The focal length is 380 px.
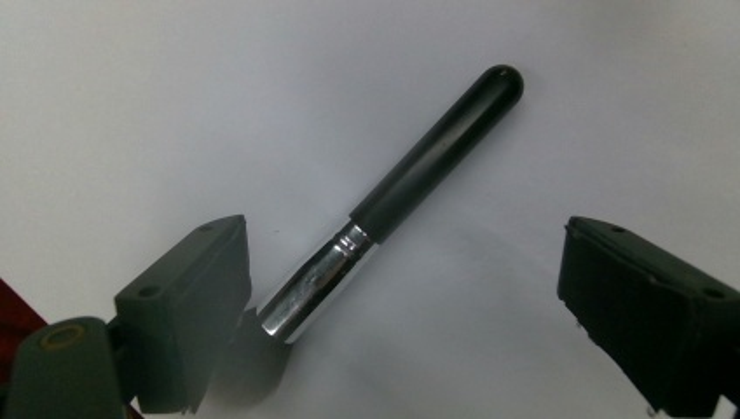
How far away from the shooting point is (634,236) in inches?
3.20

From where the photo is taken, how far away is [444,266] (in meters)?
0.150

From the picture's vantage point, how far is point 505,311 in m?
0.147

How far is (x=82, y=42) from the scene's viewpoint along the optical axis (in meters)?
0.169

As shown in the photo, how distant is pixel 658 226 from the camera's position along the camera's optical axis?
0.455 feet

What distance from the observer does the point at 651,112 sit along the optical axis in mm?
138

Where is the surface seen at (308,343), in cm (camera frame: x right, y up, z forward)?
(-2.5, -5.6, 15.8)

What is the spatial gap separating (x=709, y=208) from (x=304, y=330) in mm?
160

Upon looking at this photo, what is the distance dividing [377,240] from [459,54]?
0.258ft

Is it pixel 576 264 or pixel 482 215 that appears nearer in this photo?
pixel 576 264

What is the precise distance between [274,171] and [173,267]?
0.092 metres

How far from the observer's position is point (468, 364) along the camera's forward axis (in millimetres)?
149

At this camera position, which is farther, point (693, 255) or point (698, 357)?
point (693, 255)

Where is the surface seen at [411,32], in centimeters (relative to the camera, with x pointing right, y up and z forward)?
(1.7, 7.0, 15.0)

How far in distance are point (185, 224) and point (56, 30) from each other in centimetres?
10.7

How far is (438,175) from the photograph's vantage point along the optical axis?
0.138 meters

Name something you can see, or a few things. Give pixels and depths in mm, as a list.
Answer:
- handle (435, 147): 135 mm

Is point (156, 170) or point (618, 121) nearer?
point (618, 121)
